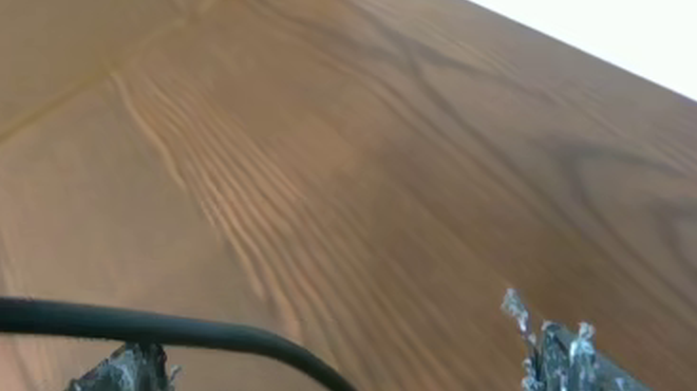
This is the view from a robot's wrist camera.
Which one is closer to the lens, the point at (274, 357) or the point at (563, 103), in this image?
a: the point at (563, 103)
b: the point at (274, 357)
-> b
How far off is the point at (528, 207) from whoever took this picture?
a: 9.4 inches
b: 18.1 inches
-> b
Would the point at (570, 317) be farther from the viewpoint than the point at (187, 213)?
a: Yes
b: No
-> b
